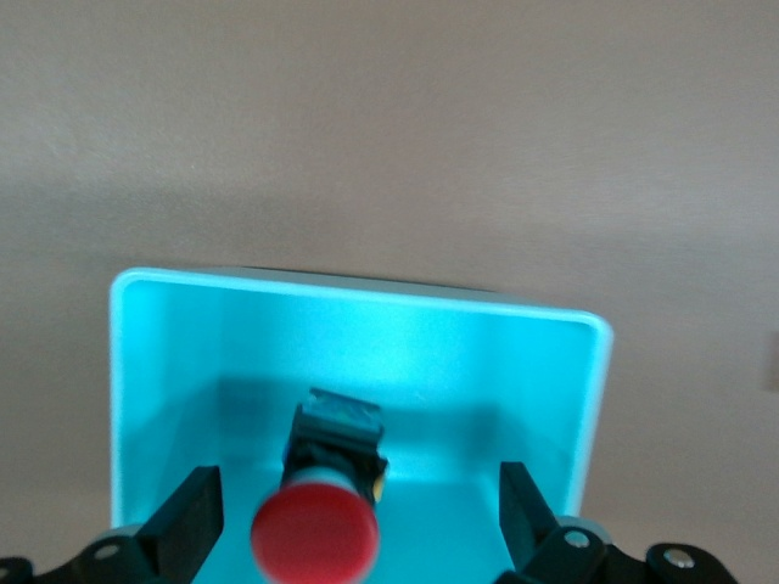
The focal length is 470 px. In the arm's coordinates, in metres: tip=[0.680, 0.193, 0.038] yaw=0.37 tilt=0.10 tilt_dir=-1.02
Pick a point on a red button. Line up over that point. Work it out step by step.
Red button: pixel (314, 533)
Spot straight below the gripper: (363, 475)
Offset right in the image ≈ -0.014 m
Offset up in the image ≈ -0.002 m
Image right, in the arm's axes = (cos(yaw), sin(yaw)) = (cos(0.37), sin(0.37)) = (0.932, 0.362)
Image up, in the arm's axes = (-sin(yaw), cos(yaw)) = (-0.362, 0.932)
Move = offset right × image right + offset up × image up = -0.014 × (0.932, 0.362) + (-0.002) × (-0.362, 0.932) = (-0.012, -0.007) m
Target = tip + move = (0.680, 0.193) + (-0.012, -0.007) = (0.668, 0.186) m
Length of the move = √((-0.012)² + (-0.007)²) = 0.014 m
Lined up before the move (within 0.02 m)? 0.014 < 0.02, so yes
